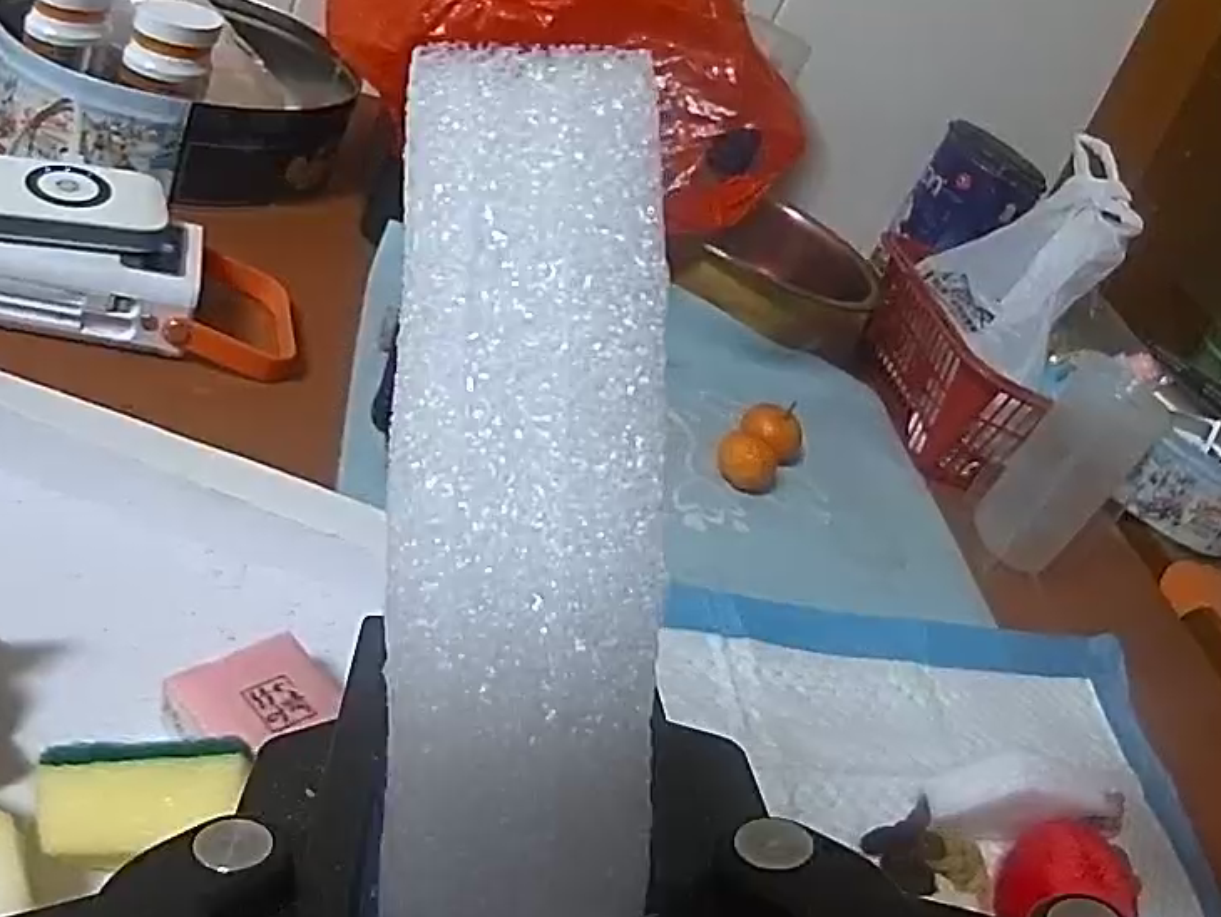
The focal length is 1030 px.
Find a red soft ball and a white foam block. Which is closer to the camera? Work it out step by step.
Red soft ball: at (1057, 859), depth ≈ 35.2 cm
White foam block: at (527, 390), depth ≈ 7.2 cm
Comparison: 7.2 < 35.2
Closer to the camera: white foam block
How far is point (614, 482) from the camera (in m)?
0.071
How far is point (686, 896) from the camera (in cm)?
7.4
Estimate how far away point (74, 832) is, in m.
0.234
